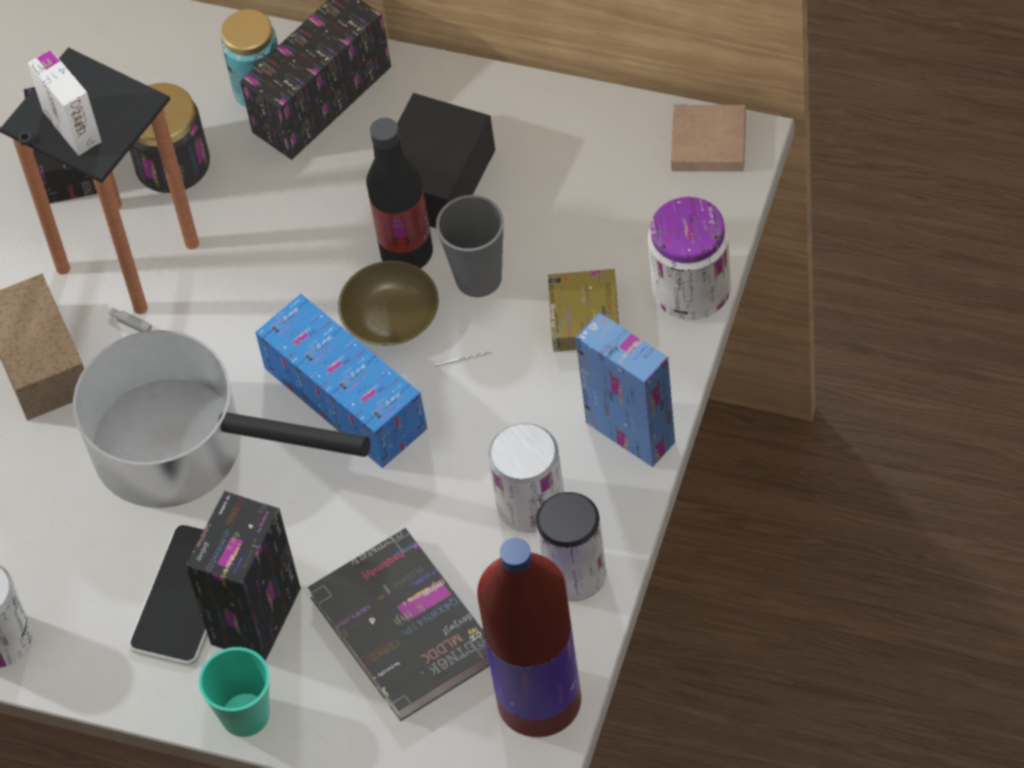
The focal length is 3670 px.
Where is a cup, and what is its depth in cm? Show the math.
Pixel: (237, 690)
Opposite edges: (234, 647), (234, 734)
Size in pixels = 734 - 647 = 87 px
Actual size ~ 9.1 cm
Distance = focal length * actual size / size in pixels = 3670 * 9.1 / 87 = 383.9 cm
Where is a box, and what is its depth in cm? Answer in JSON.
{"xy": [244, 574], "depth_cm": 370.5}
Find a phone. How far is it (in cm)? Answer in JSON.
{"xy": [172, 606], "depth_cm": 388.0}
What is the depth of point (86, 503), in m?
3.966
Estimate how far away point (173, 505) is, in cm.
395.3
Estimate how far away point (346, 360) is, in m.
3.947
